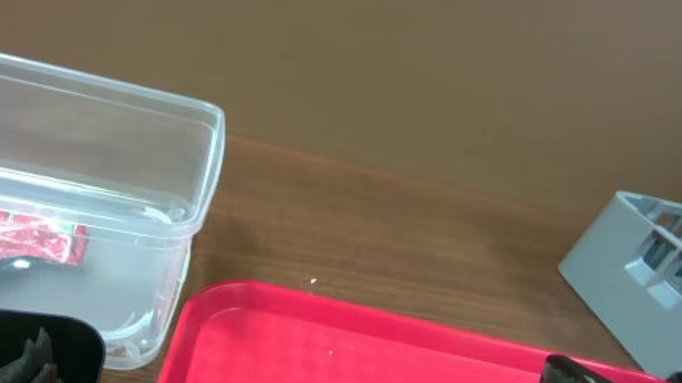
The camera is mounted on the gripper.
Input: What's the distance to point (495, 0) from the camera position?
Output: It's 56.7 centimetres away.
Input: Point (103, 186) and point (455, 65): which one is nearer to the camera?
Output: It's point (103, 186).
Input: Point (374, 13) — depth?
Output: Roughly 55.6 centimetres from the viewpoint.
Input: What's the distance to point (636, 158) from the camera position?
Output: Estimated at 69.2 centimetres.
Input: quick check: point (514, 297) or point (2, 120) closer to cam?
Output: That's point (2, 120).
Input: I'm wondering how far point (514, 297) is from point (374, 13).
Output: 33.1 centimetres or so.
